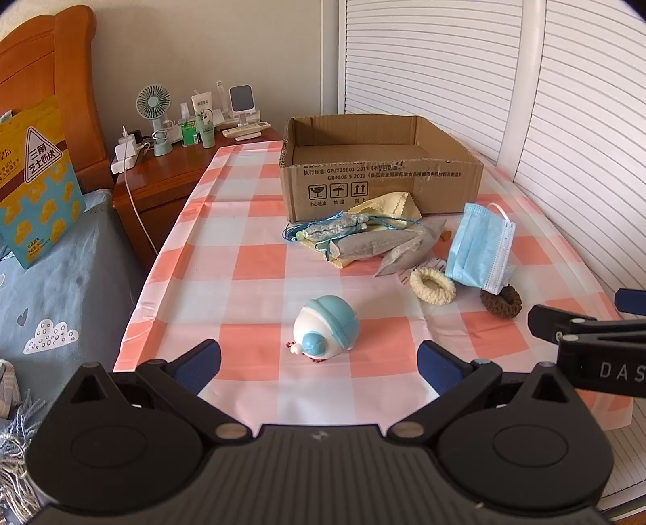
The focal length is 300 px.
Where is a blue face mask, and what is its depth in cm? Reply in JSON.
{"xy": [479, 256], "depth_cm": 26.6}
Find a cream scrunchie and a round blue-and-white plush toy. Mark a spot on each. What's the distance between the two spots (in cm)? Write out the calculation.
Cream scrunchie: pixel (443, 292), depth ≈ 26.4 cm
Round blue-and-white plush toy: pixel (326, 325), depth ≈ 20.8 cm
Difference across the image ≈ 11.1 cm
Depth difference = 26.4 - 20.8 = 5.6 cm
Total distance = √(difference across the image² + depth difference²) = √(11.1² + 5.6²) = 12.4 cm
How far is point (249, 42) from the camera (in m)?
0.793
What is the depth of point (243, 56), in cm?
82.0
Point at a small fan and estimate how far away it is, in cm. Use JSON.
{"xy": [153, 101], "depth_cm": 64.1}
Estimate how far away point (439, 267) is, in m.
0.306
